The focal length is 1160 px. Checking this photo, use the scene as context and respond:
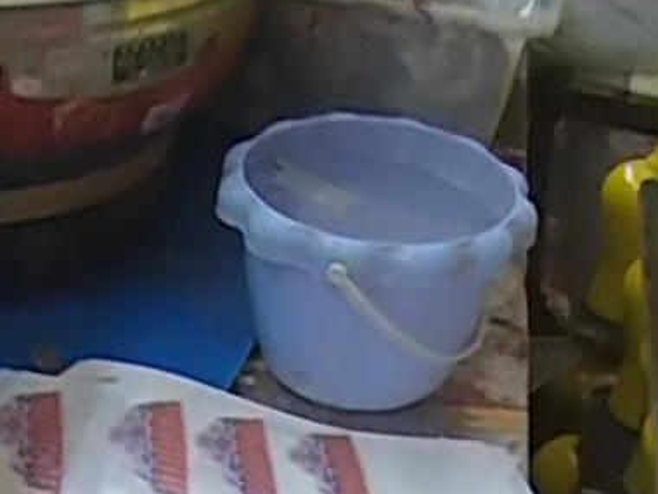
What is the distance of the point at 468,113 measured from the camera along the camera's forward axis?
0.822 meters

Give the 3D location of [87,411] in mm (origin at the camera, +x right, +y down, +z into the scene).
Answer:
(-116, 79, 560)

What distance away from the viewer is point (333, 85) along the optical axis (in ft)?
2.674

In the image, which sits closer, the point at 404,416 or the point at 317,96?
the point at 404,416

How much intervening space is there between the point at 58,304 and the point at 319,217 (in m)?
0.154

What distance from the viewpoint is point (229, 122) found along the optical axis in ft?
2.768

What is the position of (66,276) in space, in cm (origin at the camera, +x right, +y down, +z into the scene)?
(-14.8, 1.7, 65.7)

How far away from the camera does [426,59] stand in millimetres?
786

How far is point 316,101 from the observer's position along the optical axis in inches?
32.04

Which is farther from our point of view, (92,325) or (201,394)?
(92,325)

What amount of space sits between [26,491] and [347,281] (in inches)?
6.75

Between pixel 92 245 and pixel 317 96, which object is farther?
pixel 317 96

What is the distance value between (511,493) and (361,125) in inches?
8.53

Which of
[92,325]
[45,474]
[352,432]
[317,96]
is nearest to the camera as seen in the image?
[45,474]

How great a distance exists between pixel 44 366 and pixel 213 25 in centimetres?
19.3

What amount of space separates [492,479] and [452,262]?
11.3cm

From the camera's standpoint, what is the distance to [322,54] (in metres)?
0.781

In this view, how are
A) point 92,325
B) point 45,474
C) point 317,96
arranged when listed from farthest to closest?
point 317,96
point 92,325
point 45,474

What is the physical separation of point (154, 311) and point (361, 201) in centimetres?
13.3

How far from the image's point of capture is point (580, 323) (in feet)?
4.416

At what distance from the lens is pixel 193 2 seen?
1.879ft

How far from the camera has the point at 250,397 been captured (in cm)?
59.8

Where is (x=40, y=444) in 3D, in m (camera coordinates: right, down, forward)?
(-0.134, 0.092, 0.542)
